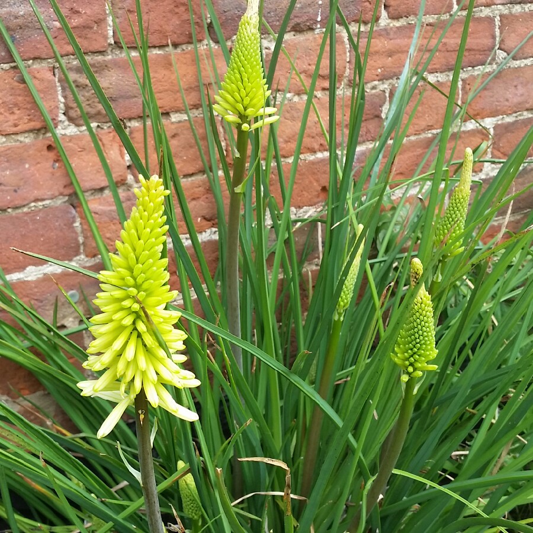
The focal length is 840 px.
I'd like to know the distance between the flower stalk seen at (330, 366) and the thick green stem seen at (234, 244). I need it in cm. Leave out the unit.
16.6

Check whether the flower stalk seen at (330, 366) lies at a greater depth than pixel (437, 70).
no

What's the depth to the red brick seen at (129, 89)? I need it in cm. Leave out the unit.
113.6

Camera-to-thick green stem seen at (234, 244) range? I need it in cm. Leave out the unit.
80.7

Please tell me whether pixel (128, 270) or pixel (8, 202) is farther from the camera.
pixel (8, 202)

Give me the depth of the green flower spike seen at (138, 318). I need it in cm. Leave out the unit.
63.2

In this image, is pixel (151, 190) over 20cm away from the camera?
yes

